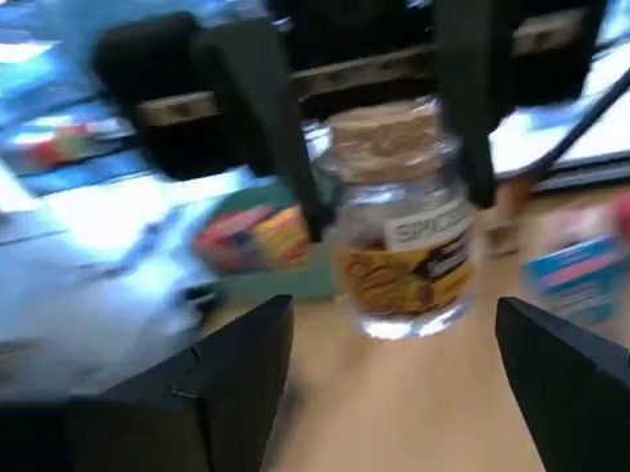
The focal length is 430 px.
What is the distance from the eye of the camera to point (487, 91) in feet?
0.393

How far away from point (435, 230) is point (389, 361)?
1.427ft

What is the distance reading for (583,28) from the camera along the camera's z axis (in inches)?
6.02

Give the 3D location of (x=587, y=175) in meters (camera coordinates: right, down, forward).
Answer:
(0.416, -0.094, 0.611)

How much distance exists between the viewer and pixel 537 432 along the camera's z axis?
82 millimetres

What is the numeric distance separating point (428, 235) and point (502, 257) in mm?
518

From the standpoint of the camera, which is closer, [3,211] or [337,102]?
[337,102]

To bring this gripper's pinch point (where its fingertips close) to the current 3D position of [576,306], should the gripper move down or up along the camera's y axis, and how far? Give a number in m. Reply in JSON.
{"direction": "down", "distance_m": 0.044}

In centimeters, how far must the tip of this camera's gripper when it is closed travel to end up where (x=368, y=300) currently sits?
1.2

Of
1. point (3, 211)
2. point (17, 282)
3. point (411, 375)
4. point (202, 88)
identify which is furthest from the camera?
point (3, 211)

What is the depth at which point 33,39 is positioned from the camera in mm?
3228

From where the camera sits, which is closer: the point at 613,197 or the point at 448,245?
the point at 448,245

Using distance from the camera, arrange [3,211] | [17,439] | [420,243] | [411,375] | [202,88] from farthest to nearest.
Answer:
[3,211] > [411,375] > [202,88] > [420,243] > [17,439]

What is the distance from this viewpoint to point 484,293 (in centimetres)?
53.2

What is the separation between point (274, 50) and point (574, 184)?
2.036 feet

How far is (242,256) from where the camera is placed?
65.3 centimetres

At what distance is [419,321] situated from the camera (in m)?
0.115

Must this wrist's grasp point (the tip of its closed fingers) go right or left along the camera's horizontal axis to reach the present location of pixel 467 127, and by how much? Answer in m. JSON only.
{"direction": "right", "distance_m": 0.022}

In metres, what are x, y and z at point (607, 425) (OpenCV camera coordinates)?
(0.045, 0.029, 0.061)

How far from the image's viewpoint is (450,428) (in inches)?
16.21

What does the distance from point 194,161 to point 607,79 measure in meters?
0.589

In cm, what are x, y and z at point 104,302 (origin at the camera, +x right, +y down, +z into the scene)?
(-120.1, 38.1, 254.3)

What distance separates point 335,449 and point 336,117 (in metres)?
0.418

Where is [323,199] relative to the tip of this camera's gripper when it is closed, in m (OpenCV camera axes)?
(-0.018, -0.030, 0.004)

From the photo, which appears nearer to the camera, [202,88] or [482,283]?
[202,88]

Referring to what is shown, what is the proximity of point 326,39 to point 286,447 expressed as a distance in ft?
1.432

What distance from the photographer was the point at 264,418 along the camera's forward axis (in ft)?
0.281
